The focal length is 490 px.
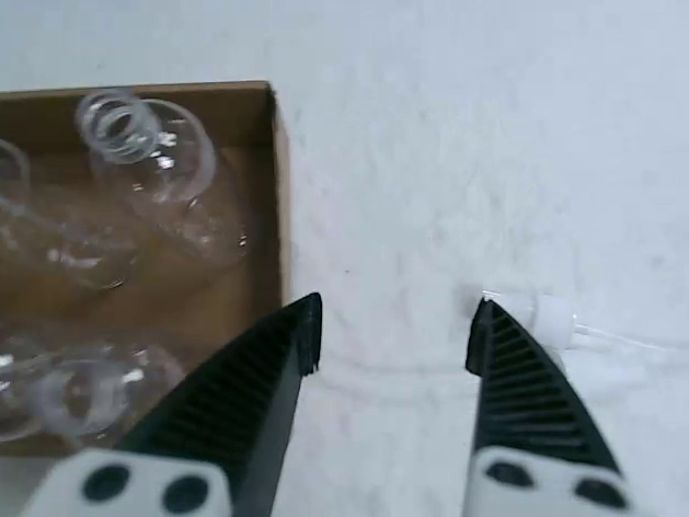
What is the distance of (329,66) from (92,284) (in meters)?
0.170

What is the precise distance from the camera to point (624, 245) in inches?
9.74

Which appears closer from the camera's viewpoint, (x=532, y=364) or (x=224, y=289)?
(x=532, y=364)

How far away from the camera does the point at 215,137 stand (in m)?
0.251

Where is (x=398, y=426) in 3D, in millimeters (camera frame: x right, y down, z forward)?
(25, 79, 231)

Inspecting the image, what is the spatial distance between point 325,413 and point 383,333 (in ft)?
0.153

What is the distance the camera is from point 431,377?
235 mm

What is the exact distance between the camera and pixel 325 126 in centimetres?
26.8

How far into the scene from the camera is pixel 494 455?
7.9cm

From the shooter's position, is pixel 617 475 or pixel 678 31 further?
pixel 678 31

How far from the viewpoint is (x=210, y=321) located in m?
0.248

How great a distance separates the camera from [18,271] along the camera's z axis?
0.830 feet

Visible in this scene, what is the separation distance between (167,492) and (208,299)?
183mm

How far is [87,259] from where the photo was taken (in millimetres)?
254

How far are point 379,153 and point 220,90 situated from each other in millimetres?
91

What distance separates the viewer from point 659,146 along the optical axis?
0.260 metres

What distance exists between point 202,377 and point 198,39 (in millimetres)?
240

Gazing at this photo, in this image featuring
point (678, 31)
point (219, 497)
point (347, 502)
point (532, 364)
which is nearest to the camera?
point (219, 497)

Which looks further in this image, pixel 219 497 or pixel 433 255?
pixel 433 255

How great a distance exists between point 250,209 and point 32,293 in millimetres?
115

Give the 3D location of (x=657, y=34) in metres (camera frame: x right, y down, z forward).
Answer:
(0.179, -0.128, 0.277)

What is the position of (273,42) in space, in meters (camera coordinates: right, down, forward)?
(-0.040, -0.123, 0.282)

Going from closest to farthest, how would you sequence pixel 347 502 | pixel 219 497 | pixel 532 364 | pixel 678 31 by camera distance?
pixel 219 497 → pixel 532 364 → pixel 347 502 → pixel 678 31
